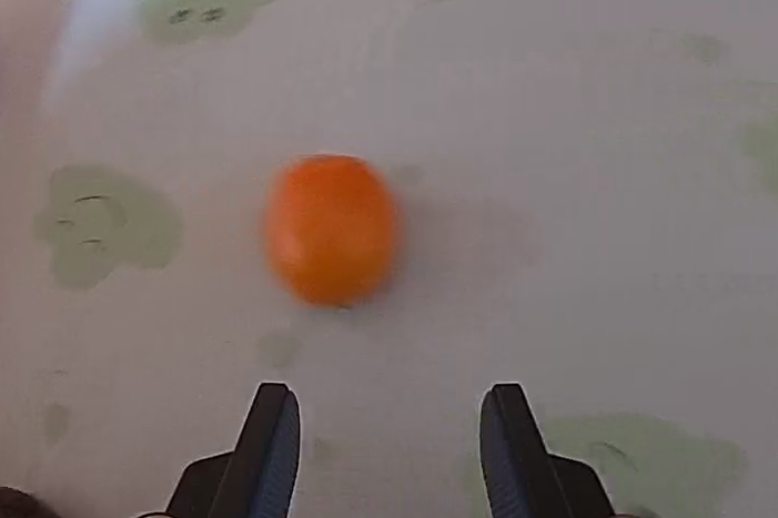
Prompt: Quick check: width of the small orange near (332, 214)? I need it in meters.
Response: 0.035 m

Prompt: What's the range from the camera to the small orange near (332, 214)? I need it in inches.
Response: 6.6 in

